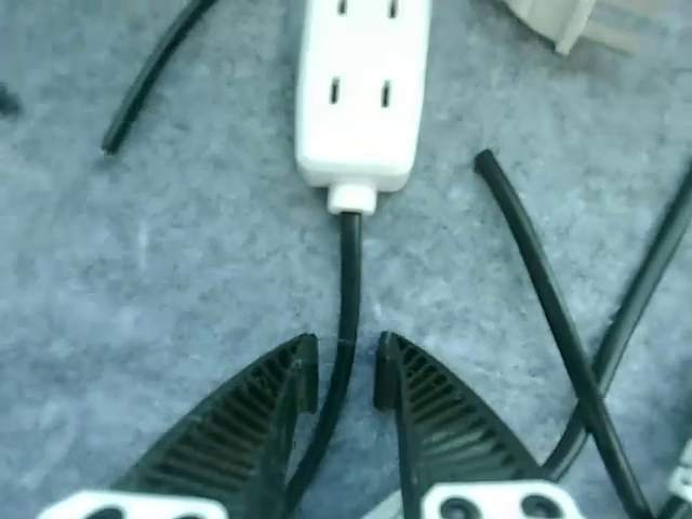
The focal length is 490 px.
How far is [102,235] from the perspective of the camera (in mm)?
131

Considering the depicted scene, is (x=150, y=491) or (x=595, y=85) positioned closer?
(x=150, y=491)

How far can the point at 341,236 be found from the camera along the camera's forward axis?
0.431ft

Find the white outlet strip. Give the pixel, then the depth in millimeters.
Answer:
(357, 97), 129 millimeters

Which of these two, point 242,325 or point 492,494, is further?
point 242,325

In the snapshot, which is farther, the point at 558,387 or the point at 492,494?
the point at 558,387

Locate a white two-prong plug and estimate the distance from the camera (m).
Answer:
(562, 21), 0.147 m

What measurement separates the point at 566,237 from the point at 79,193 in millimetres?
134

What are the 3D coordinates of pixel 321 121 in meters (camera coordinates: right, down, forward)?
(-0.010, -0.036, 0.128)

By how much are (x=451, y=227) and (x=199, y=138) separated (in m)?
0.07

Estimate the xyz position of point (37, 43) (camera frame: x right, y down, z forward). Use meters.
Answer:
(-0.093, -0.063, 0.141)

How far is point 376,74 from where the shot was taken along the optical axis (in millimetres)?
130

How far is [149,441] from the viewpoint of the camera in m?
0.12

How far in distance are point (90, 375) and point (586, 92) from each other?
159 mm

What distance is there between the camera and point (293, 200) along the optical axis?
0.14m

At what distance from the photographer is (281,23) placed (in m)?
0.15

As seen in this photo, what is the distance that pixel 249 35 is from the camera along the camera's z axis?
0.14 m

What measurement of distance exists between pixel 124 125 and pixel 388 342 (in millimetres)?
94

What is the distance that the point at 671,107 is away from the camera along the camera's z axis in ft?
0.48
